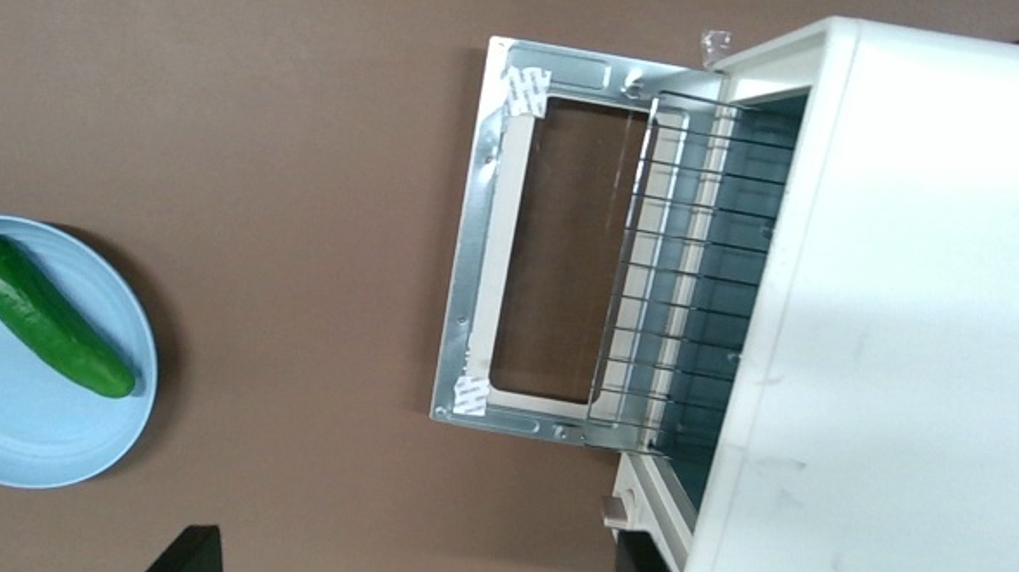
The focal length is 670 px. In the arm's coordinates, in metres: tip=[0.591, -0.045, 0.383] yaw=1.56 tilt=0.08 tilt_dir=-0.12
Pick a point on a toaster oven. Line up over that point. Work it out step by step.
Toaster oven: pixel (881, 336)
Spot straight below the gripper: (466, 274)
Offset right in the picture ≈ 0.207 m
Offset up in the picture ≈ -0.004 m
Picture right, in the arm's axes = (cos(yaw), sin(yaw)) = (cos(1.56), sin(1.56)) = (0.011, 1.000)
Picture up, in the arm's axes = (-sin(yaw), cos(yaw)) = (-1.000, 0.011)
Move = offset right · picture right + offset up · picture up = 0.207 · (0.011, 1.000) + (-0.004) · (-1.000, 0.011) = (0.006, 0.207) m
Target = tip + move = (0.591, -0.045) + (0.006, 0.207) = (0.597, 0.162) m
Distance to move = √(0.006² + 0.207²) = 0.207 m
Lined up before the move (within 0.02 m)? 0.207 ≥ 0.02, so no
